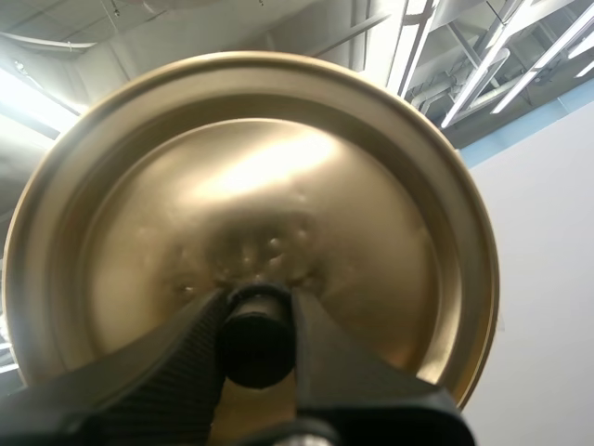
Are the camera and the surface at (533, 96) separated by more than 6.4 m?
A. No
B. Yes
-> A
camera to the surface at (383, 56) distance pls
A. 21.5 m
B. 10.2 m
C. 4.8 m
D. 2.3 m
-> D
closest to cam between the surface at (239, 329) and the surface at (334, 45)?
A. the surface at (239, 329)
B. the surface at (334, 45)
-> A
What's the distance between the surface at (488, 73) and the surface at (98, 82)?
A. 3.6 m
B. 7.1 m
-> A
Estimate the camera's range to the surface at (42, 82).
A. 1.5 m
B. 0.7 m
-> A
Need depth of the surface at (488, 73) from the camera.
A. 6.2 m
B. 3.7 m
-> B
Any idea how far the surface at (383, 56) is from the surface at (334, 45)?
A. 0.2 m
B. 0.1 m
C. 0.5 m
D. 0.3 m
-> C
